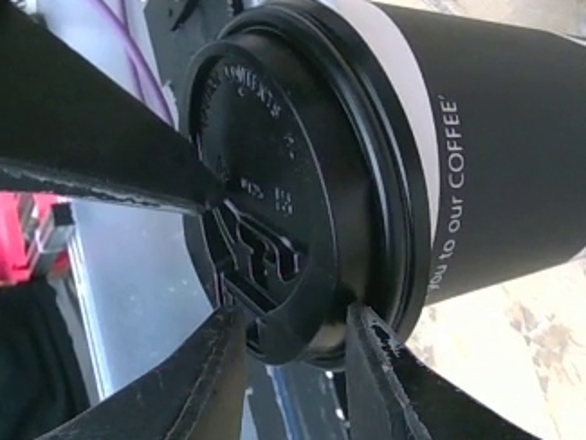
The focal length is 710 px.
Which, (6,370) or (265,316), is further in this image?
(6,370)

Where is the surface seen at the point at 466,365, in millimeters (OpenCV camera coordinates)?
(73, 61, 297)

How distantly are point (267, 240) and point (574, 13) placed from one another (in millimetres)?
137

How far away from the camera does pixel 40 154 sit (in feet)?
0.517

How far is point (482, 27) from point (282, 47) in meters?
0.053

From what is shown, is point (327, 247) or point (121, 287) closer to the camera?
point (327, 247)

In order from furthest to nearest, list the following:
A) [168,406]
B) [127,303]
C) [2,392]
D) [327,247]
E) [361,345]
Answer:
1. [2,392]
2. [127,303]
3. [327,247]
4. [361,345]
5. [168,406]

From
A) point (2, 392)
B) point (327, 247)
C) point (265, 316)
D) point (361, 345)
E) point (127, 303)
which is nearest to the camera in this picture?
point (361, 345)

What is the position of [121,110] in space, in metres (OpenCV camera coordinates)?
(-0.043, -0.027, 0.179)

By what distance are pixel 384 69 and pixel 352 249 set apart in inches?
1.43

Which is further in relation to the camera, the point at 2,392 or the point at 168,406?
the point at 2,392

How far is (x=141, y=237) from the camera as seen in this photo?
2.140ft

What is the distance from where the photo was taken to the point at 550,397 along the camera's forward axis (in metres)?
0.258

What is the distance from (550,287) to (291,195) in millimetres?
143

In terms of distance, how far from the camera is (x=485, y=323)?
0.931 feet

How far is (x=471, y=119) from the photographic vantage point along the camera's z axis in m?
0.147

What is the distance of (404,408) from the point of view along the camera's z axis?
0.088 meters

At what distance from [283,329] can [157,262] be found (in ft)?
1.561

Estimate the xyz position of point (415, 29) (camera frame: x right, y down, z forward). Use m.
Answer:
(0.026, -0.041, 0.153)

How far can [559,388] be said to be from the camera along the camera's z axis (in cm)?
25.4

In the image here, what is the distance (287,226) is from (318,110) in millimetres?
28

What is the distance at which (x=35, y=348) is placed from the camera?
1.024m

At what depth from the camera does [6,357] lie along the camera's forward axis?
997 mm
